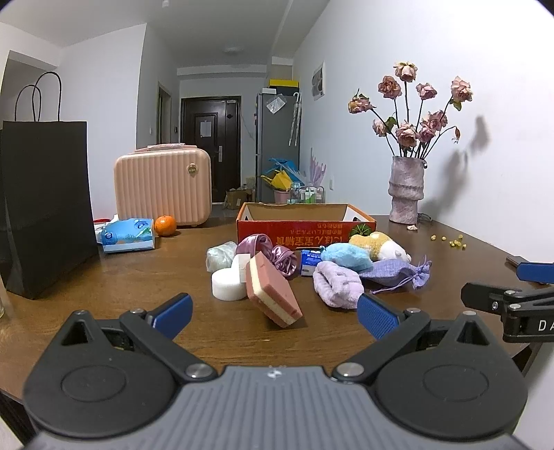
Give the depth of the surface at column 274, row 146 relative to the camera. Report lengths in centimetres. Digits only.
325.1
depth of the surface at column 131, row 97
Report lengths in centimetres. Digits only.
233.9
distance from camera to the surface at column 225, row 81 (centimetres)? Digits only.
438.4
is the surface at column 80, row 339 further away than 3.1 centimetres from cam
Yep
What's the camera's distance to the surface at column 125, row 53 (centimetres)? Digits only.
213.2
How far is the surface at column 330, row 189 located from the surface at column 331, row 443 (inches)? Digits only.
91.1
